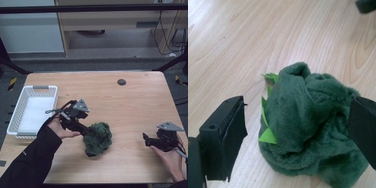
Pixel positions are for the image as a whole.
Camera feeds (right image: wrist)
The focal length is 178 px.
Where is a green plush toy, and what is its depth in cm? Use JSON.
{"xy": [310, 131], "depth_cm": 14.4}
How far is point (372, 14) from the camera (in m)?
0.305
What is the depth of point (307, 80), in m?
0.154
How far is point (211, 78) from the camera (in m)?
0.263
